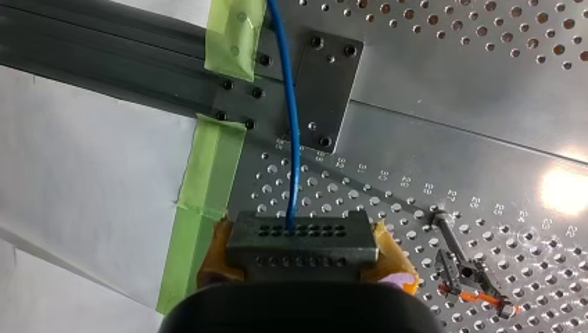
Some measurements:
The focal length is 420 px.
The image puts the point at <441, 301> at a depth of 38 centimeters.
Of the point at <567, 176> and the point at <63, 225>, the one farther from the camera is the point at <63, 225>.
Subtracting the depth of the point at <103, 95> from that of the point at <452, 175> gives -6 centimeters.
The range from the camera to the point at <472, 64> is 35 centimeters.
